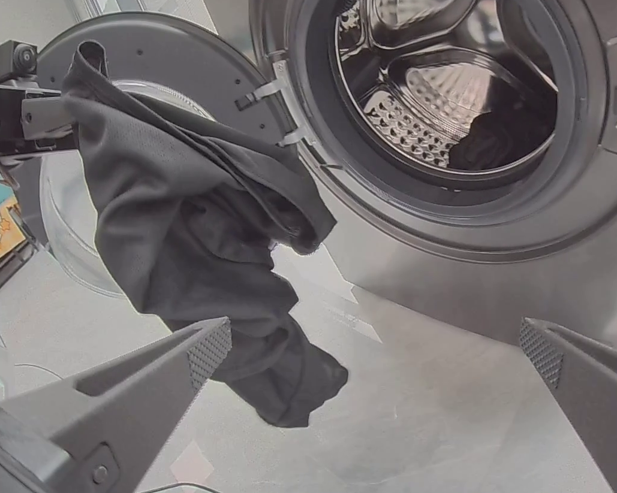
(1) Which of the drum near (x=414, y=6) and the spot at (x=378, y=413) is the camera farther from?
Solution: spot at (x=378, y=413)
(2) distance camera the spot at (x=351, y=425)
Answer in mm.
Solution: 541
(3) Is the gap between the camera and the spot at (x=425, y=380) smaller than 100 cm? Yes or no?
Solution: Yes.
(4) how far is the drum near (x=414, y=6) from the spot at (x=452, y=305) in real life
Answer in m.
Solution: 0.538
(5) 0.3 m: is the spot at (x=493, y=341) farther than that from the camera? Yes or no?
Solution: Yes.
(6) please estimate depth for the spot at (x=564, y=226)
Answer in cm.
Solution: 24.8
